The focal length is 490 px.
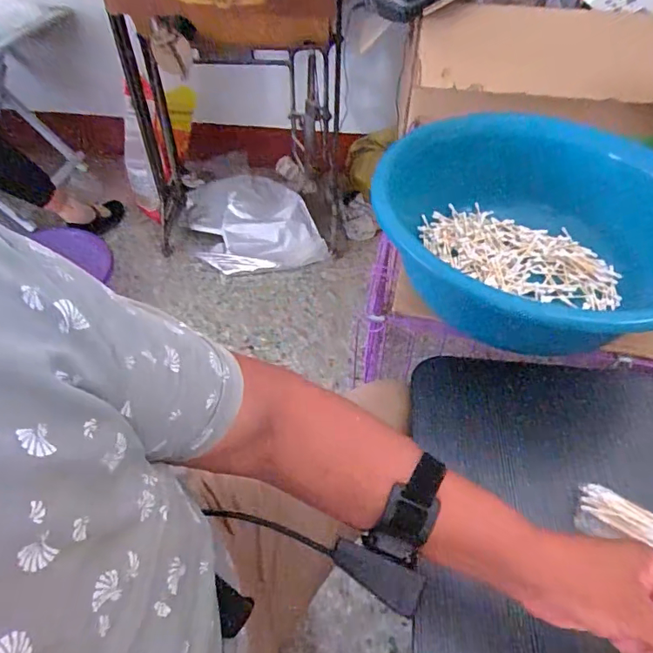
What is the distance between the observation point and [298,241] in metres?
1.492

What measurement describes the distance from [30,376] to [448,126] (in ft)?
2.074

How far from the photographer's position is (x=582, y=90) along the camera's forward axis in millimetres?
1020

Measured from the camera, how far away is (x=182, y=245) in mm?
1477

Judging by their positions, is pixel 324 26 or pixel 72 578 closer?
pixel 72 578

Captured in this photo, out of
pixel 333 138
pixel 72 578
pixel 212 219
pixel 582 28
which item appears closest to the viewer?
pixel 72 578

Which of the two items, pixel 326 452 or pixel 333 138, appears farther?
pixel 333 138

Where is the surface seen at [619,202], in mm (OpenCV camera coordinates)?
(408, -173, 675)

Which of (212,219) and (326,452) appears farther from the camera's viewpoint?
(212,219)

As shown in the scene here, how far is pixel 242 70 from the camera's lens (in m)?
1.235

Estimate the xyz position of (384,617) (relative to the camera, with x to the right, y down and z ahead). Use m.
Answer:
(0.102, 0.514, 0.857)

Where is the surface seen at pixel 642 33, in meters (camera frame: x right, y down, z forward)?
(0.564, -0.524, 0.868)

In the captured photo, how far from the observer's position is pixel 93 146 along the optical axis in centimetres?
162.5

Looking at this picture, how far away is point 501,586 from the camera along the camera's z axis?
34.7 centimetres

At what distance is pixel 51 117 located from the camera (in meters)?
1.606

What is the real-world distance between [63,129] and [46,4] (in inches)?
19.73

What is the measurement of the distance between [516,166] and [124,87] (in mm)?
1205

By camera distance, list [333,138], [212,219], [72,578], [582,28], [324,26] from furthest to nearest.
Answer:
[333,138] → [212,219] → [324,26] → [582,28] → [72,578]

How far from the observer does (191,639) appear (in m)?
0.277

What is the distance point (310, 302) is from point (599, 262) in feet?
2.639

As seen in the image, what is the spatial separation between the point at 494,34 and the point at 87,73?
1150 mm

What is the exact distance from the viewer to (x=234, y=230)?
4.652ft

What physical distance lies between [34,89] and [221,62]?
73.9 cm
